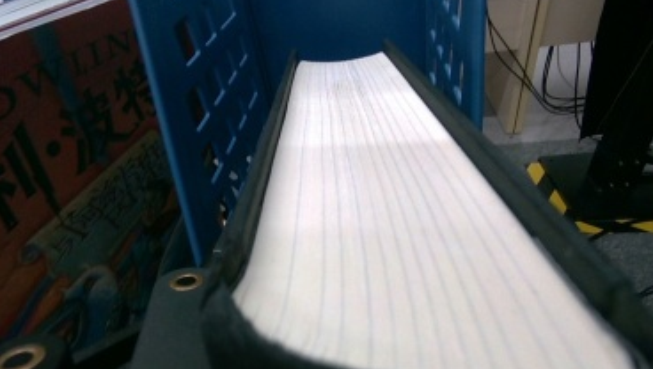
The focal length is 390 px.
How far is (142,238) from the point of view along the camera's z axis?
16.9cm

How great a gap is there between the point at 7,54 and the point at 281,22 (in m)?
0.110

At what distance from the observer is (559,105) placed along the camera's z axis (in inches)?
56.03

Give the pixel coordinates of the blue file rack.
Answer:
[199, 112]

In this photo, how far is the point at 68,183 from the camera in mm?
125

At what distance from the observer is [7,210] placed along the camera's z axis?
10.5cm

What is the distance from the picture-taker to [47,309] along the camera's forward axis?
4.73 inches

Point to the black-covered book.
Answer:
[403, 219]

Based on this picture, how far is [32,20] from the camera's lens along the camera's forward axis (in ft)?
0.355

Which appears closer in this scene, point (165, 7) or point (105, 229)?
point (165, 7)

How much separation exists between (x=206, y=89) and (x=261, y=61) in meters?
0.061

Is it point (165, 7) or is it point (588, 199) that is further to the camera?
point (588, 199)

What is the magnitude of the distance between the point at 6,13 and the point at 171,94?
68 millimetres

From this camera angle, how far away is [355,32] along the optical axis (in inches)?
7.14

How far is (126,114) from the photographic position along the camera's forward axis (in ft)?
0.481

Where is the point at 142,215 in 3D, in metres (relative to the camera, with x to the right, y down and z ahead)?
(-0.081, 0.014, 0.167)

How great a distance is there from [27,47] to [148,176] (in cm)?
7.2

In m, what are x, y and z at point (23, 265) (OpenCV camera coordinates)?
(-0.091, 0.024, 0.111)

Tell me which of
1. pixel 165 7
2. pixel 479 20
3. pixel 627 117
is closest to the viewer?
pixel 479 20
